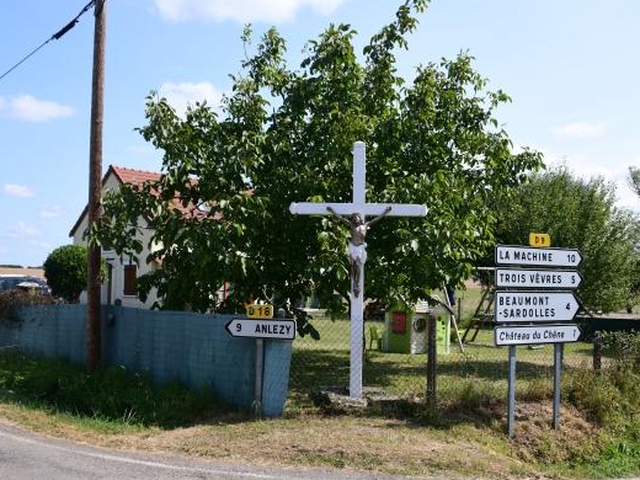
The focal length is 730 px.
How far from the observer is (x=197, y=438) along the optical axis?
8584mm

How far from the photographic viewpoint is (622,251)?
22.5 meters

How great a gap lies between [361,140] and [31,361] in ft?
25.0

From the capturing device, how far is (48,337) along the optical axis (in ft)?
48.0

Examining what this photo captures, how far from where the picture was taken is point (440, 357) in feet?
54.3

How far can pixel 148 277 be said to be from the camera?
40.8 feet

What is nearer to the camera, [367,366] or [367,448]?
[367,448]

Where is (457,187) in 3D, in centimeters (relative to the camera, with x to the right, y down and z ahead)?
(223, -85, 1177)

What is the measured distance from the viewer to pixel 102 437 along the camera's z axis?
352 inches

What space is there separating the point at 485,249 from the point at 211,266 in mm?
5347

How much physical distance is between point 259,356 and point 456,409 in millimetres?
2672

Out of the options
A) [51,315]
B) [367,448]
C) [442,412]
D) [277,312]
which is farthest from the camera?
[51,315]

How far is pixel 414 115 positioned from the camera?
40.6 feet

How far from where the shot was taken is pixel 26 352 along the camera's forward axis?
15.2m

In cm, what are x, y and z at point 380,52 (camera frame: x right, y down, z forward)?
(108, -332, 1288)

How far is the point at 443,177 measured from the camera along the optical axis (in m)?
11.2

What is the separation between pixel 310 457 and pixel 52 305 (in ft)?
28.4

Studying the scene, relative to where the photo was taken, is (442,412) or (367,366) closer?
(442,412)

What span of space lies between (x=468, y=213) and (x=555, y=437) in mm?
3986

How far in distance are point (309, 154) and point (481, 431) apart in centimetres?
536

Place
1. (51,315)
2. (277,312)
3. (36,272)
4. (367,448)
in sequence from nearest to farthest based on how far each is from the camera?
1. (367,448)
2. (277,312)
3. (51,315)
4. (36,272)

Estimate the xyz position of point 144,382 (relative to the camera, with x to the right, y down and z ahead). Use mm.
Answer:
(-2662, 2162, 11316)
